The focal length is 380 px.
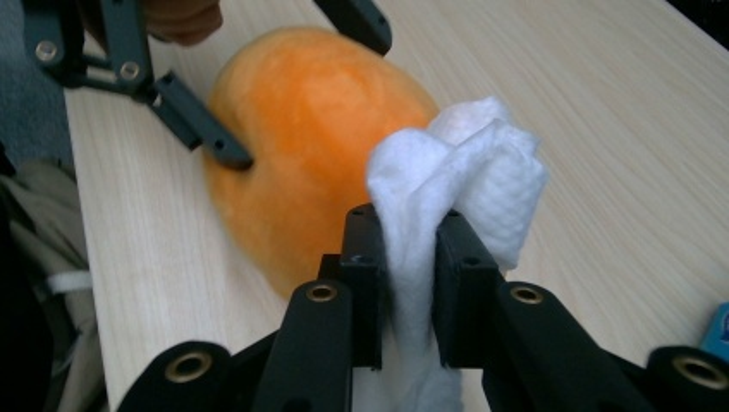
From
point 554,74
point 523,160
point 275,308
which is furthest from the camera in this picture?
point 554,74

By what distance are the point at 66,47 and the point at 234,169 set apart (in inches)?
2.62

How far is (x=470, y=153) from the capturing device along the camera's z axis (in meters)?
0.091

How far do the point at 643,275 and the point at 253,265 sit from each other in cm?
25.1

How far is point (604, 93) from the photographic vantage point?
0.333 metres

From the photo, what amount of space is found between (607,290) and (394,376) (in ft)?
0.706

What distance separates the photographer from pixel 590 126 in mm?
310

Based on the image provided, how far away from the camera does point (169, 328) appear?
0.636 feet

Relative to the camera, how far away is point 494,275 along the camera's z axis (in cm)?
7.1

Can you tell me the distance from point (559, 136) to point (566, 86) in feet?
0.209

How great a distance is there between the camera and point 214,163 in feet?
0.525

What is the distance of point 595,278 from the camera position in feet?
0.786

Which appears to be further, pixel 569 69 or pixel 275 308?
pixel 569 69

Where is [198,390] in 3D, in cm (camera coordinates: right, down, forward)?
(-2.2, 2.4, 4.9)

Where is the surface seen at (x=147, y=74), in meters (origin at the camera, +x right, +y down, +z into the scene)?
(-0.076, -0.046, 0.130)

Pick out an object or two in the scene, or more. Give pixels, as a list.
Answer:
- crumpled white wipe (465, 191)

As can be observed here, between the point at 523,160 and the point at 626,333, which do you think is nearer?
the point at 523,160

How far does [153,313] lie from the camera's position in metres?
0.197
